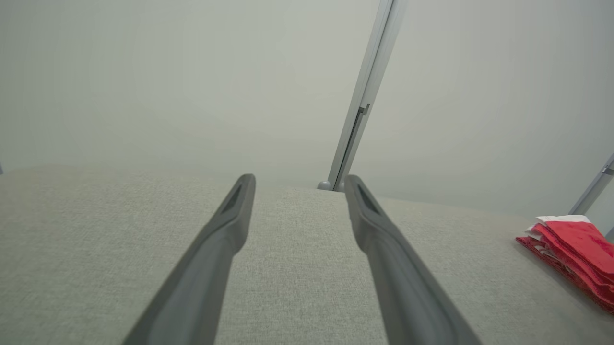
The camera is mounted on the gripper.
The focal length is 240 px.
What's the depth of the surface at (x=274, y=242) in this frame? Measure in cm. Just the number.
28.5
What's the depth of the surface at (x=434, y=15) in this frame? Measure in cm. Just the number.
59.3
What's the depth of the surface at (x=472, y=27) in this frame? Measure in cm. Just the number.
61.4
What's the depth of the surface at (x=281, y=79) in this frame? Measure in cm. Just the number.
61.6
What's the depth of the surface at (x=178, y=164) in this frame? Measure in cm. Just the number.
68.1
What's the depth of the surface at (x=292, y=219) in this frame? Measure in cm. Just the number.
33.7
